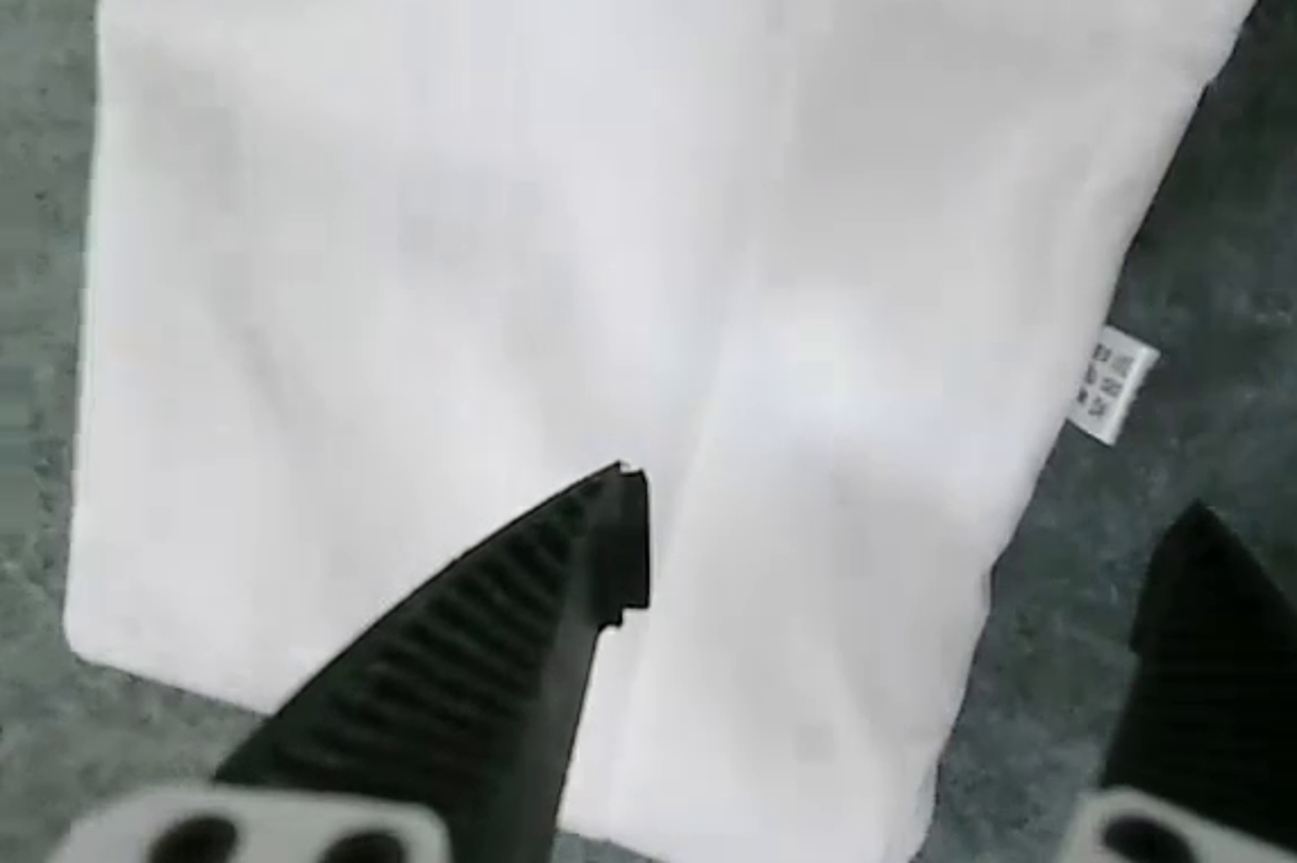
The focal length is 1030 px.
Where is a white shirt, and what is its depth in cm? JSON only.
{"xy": [612, 203], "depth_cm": 16.6}
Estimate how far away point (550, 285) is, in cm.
17.0
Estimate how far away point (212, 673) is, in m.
0.201
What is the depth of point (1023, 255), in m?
0.158
